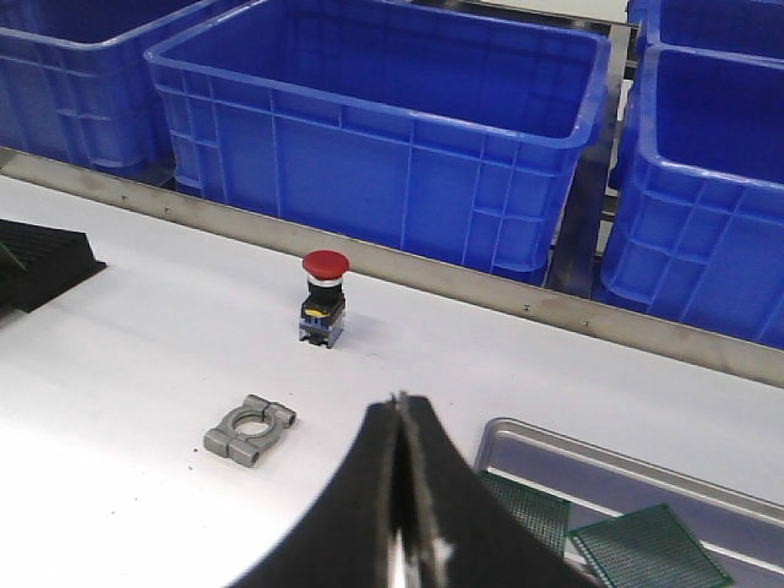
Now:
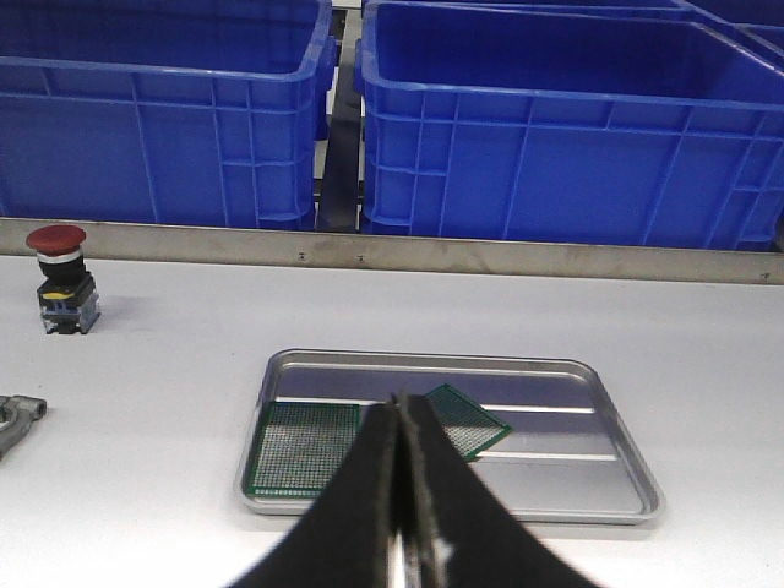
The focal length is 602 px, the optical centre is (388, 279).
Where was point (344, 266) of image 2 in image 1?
[568, 327]
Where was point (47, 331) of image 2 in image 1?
[300, 338]
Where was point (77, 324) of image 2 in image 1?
[326, 338]
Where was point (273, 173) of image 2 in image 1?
[520, 226]
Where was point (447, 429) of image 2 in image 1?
[660, 559]
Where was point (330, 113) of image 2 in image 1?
hidden
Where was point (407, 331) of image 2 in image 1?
[627, 424]
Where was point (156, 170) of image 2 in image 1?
[411, 204]
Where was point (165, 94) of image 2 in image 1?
[439, 142]
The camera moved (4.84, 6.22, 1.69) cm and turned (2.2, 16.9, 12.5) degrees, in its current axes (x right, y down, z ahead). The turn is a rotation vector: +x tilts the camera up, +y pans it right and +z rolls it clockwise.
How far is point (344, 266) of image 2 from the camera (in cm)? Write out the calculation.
Same point in image 1: (568, 327)
Lens distortion: small
Without the rotation = (568, 327) rotated by (-2.2, -16.9, -12.5) degrees = (395, 328)
Disparity in y = 328 - 266 = 62 px
Pixels from centre = 328 - 279 = 49 px
Depth = (focal length × move down - pixels from centre × move ahead) / disparity = (602 × 6.22 - 49 × 1.69) / 62 = (3744.44 - 82.81) / 62 = 3661.63 / 62 = 59.1 cm
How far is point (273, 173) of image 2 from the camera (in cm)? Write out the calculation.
Same point in image 1: (520, 226)
Lens distortion: small
Without the rotation = (520, 226) rotated by (-2.2, -16.9, -12.5) degrees = (330, 242)
Disparity in y = 242 - 173 = 69 px
Pixels from centre = 242 - 279 = -37 px
Depth = (focal length × move down - pixels from centre × move ahead) / disparity = (602 × 6.22 - (-37) × 1.69) / 69 = (3744.44 - (-62.53)) / 69 = 3806.97 / 69 = 55.2 cm
